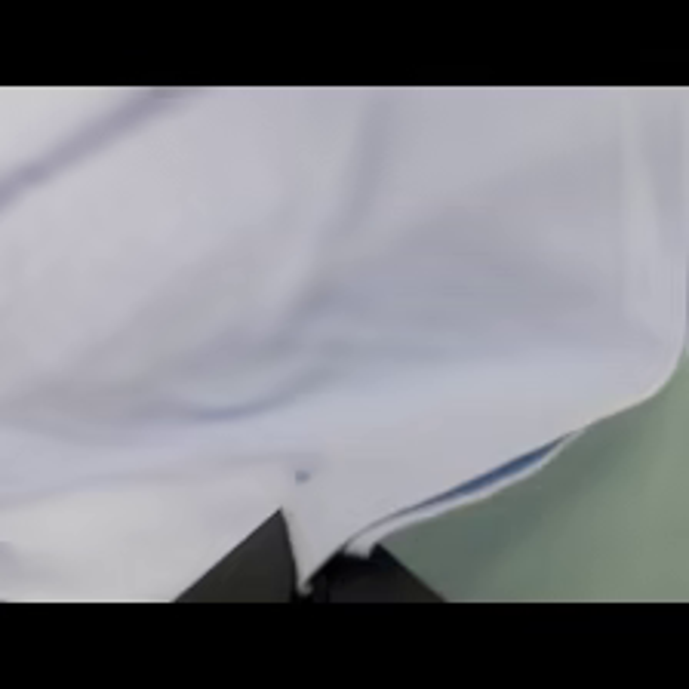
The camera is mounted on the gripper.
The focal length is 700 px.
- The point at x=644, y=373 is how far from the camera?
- It's roughly 10.3 inches from the lens.
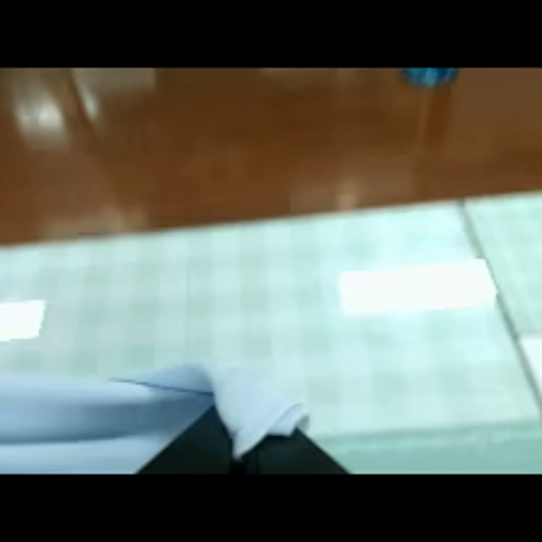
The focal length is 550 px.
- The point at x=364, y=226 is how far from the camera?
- It's roughly 33.4 inches from the lens.
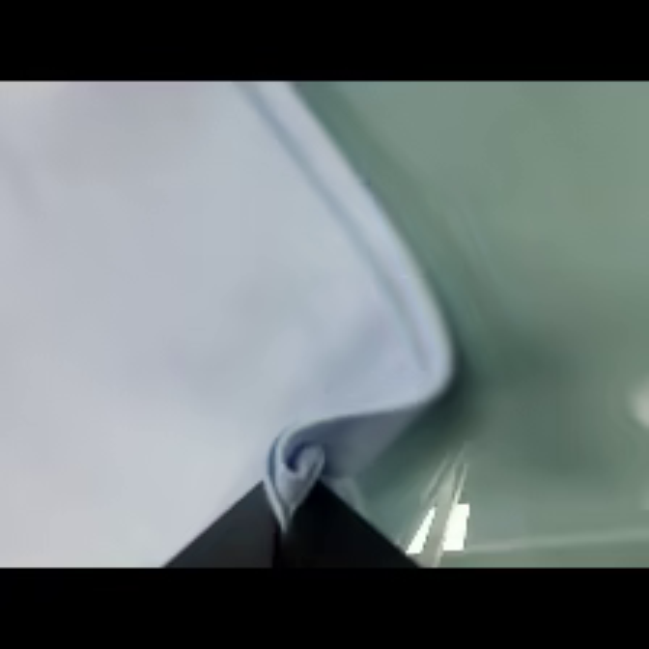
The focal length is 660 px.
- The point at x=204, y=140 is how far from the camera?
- It's roughly 6.8 inches from the lens.
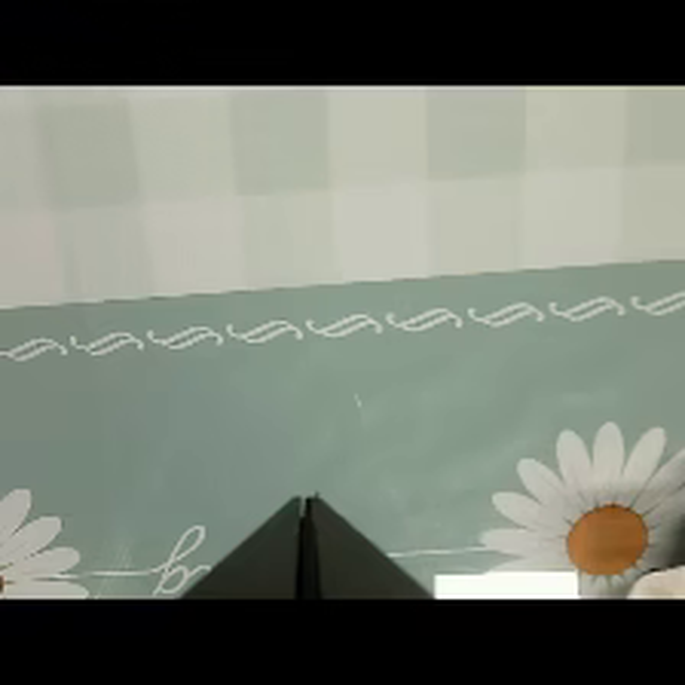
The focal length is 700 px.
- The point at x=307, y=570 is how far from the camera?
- It's roughly 7.2 inches from the lens.
